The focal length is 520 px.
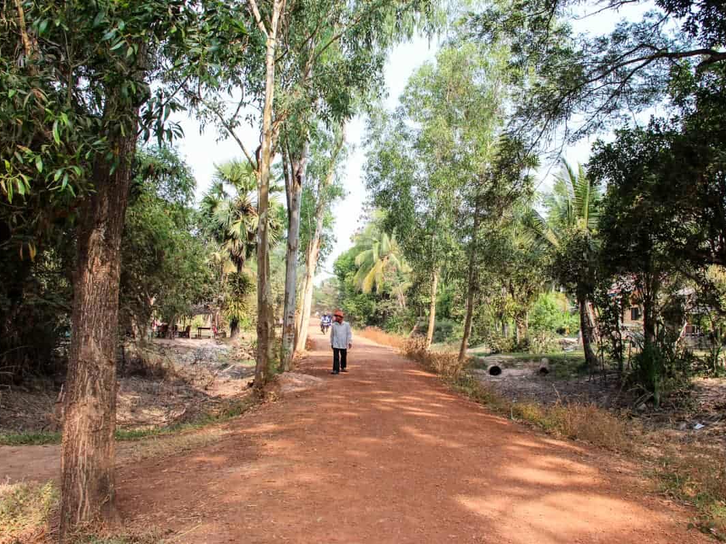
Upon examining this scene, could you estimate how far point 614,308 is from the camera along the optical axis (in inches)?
548

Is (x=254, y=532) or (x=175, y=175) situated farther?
(x=175, y=175)

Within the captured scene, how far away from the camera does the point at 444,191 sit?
729 inches

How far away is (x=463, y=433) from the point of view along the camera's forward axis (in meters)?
8.41

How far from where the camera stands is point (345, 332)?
49.2ft

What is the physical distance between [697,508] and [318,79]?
11.7 metres

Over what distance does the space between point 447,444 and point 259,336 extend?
233 inches

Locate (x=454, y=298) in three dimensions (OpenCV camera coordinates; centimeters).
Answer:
(531, 156, 3028)

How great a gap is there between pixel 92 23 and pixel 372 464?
5.47 m

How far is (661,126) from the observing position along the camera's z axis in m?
10.8

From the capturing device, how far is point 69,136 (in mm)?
4495

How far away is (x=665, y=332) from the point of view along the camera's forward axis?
1263 centimetres

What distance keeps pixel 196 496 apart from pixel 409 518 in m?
2.19

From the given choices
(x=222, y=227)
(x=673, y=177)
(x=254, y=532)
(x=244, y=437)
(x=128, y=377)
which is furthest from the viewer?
(x=222, y=227)

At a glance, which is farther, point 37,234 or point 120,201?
point 37,234

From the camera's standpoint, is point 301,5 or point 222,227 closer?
point 301,5

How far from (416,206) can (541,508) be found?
51.7 ft

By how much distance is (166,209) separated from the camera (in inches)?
585

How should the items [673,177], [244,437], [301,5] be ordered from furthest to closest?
1. [301,5]
2. [673,177]
3. [244,437]

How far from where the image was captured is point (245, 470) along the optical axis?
20.5ft

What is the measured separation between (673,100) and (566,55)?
93.4 inches

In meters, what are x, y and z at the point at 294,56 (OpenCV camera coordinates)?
(-1.79, -5.64, 13.74)

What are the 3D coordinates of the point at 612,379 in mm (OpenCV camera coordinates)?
(7325, 3160, 15144)
